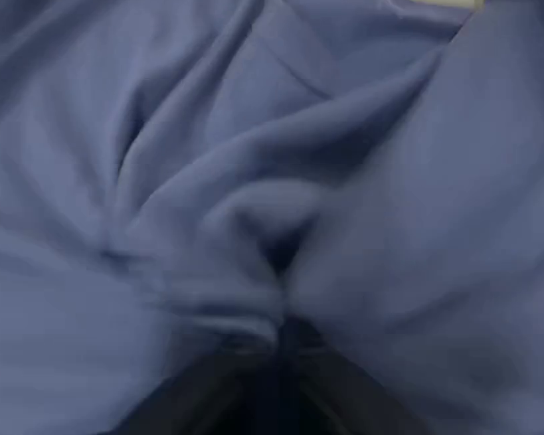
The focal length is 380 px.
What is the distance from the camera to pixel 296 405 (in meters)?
0.09

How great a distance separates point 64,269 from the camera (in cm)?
13.4

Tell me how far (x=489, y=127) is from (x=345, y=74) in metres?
0.07

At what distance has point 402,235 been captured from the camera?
126mm

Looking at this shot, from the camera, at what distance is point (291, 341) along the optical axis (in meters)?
0.10

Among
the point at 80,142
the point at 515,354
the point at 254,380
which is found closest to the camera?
the point at 254,380

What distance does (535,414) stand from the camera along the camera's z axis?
11.3cm

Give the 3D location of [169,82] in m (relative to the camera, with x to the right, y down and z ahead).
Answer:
(-0.047, -0.060, 0.158)

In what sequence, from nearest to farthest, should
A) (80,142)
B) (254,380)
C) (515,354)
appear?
(254,380) < (515,354) < (80,142)

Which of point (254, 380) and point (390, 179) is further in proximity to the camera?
point (390, 179)

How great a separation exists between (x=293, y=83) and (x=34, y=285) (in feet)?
0.45

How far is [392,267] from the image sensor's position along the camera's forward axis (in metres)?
0.13

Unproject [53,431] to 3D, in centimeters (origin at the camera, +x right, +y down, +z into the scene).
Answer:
(-8.1, 8.3, 11.3)

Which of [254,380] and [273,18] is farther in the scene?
[273,18]

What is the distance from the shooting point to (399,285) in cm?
12.7

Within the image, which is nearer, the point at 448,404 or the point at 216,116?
the point at 448,404

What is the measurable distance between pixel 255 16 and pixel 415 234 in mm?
123

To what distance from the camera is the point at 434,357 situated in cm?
12.5

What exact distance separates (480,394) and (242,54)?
0.17m

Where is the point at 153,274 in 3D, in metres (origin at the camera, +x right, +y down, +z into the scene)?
(-0.041, 0.021, 0.128)

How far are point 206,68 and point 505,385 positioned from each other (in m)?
0.18

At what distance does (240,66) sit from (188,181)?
0.06m

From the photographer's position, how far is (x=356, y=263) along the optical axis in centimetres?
12.7
